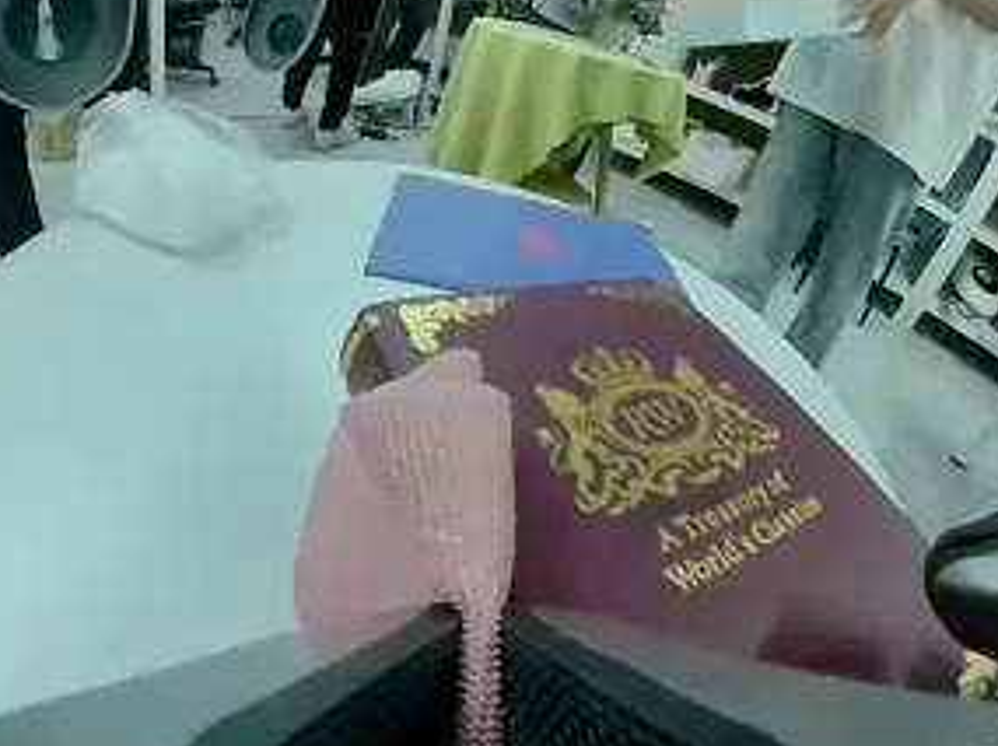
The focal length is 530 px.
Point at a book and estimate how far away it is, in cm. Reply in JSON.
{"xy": [467, 239], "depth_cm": 33.5}
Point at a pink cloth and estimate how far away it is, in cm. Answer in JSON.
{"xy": [411, 520], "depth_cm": 10.8}
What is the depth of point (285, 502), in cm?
17.0
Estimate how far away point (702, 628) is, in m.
0.118
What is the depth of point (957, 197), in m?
2.067
